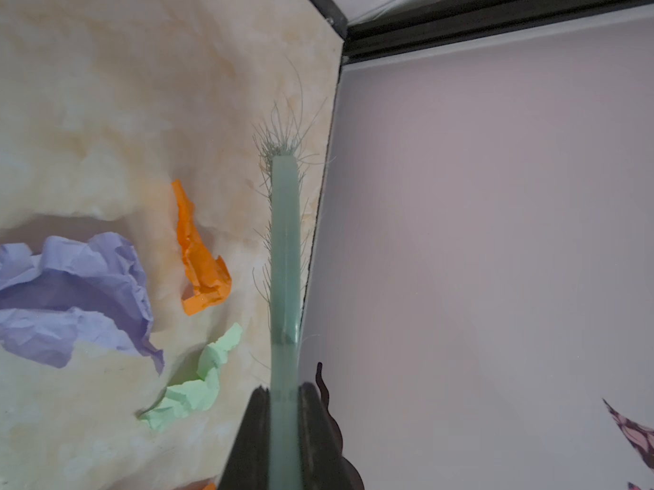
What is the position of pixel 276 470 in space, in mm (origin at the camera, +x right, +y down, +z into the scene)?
(-11, 45, 70)

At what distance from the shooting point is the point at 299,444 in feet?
0.245

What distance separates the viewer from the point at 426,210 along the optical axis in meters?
0.357

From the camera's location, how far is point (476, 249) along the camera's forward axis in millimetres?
332

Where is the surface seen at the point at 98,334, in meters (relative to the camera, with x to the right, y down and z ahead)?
(-0.120, 0.044, 0.155)

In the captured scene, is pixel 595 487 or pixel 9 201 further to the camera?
pixel 595 487

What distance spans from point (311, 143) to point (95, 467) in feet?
0.917

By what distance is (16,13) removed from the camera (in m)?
0.114

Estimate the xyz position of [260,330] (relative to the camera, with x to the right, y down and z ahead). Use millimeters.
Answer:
(-62, 71, 286)

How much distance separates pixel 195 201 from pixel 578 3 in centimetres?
34.8

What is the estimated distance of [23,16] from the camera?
4.57 inches

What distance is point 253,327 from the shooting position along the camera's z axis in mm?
278

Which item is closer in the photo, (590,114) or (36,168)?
(36,168)

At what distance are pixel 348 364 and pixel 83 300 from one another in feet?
1.004

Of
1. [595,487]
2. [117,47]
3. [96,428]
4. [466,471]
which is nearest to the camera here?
[117,47]

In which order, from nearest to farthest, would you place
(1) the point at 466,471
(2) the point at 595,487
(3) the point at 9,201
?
(3) the point at 9,201 → (2) the point at 595,487 → (1) the point at 466,471

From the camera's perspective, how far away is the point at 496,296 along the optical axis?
322 millimetres

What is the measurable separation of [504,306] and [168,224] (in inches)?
11.62

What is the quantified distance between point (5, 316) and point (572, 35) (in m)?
0.445

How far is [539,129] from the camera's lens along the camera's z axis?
311mm

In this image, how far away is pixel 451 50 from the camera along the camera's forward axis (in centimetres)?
34.9

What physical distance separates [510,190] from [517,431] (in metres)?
0.197

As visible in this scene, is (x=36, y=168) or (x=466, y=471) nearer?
(x=36, y=168)
